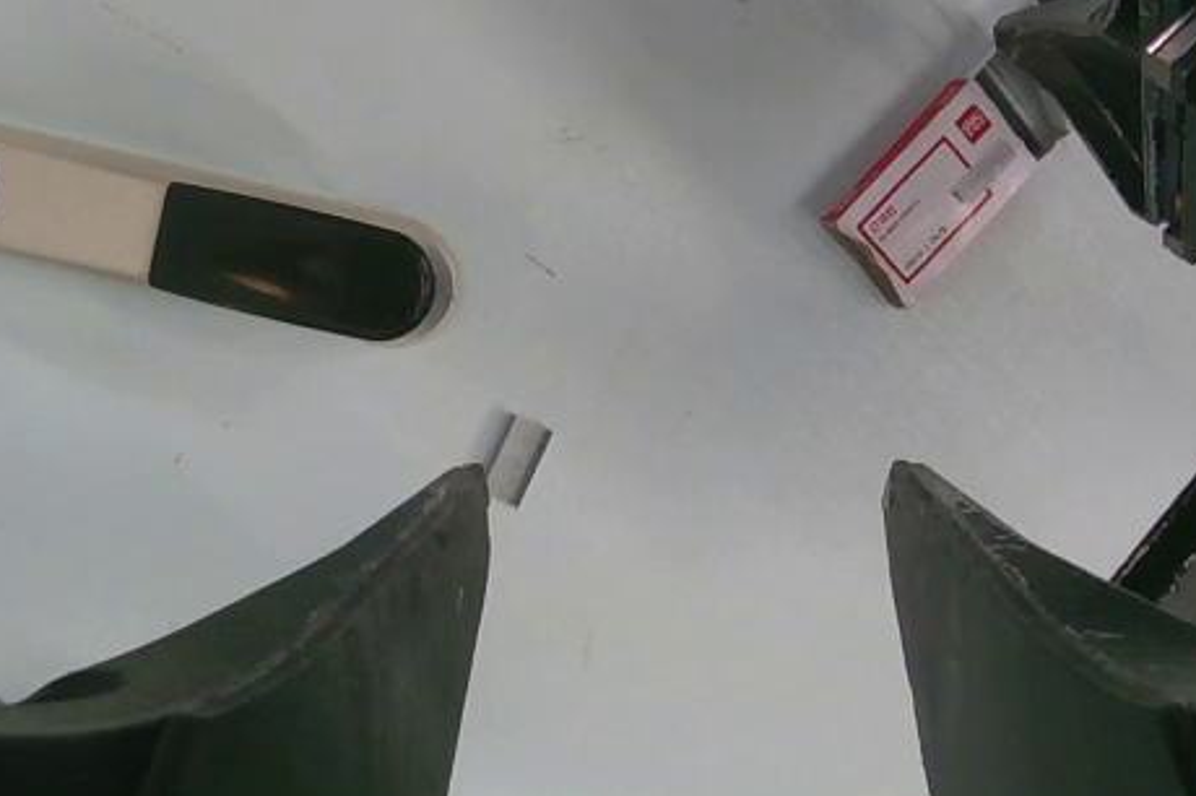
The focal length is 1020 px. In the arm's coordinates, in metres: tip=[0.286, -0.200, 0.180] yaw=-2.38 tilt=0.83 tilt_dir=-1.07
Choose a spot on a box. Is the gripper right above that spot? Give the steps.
Box: pixel (908, 219)
Where the gripper would land: (550, 394)
Error right in the picture ≈ 0.114 m
Error up in the picture ≈ 0.052 m
Picture right, in the arm's axes = (cos(yaw), sin(yaw)) = (cos(-2.38), sin(-2.38)) = (-0.724, -0.690)
Picture up, in the arm's axes = (-sin(yaw), cos(yaw)) = (0.690, -0.724)
Move = error right * picture right + error up * picture up = 0.114 * (-0.724, -0.690) + 0.052 * (0.690, -0.724) = (-0.047, -0.116) m
Goal = tip + move = (0.286, -0.200) + (-0.047, -0.116) = (0.239, -0.316) m
Distance to move = sqrt((-0.047)^2 + (-0.116)^2) = 0.125 m
Lined up (within 0.02 m)? 0.125 >= 0.02, so no
